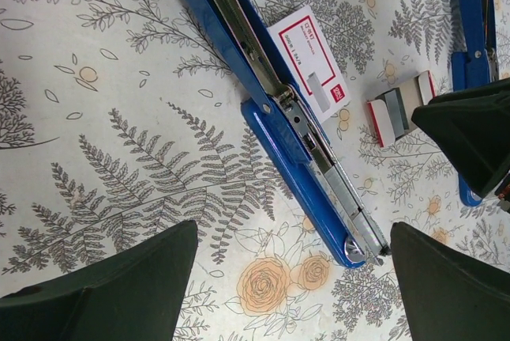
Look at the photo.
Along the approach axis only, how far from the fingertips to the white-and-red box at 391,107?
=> 13.5 centimeters
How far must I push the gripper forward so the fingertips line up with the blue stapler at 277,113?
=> 7.1 centimeters
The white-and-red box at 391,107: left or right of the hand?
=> right
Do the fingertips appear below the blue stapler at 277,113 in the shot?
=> yes
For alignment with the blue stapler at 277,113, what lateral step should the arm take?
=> 1.0 centimeters left
